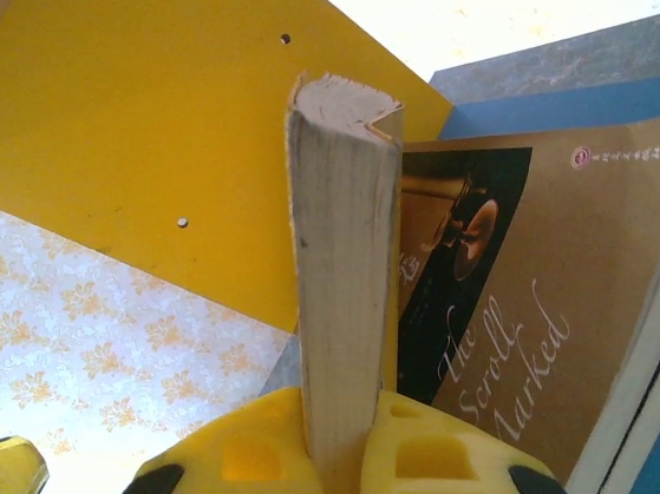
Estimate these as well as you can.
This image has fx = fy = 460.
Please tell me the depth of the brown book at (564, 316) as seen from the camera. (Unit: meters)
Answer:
0.149 m or so.
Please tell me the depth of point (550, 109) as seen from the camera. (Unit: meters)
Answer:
0.246 m or so.
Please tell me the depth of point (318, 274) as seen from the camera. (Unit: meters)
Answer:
0.060 m or so.
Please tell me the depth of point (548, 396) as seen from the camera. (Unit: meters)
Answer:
0.145 m or so.
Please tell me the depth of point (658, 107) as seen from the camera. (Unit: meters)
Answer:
0.191 m or so.
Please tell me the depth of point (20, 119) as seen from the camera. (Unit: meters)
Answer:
0.238 m or so.
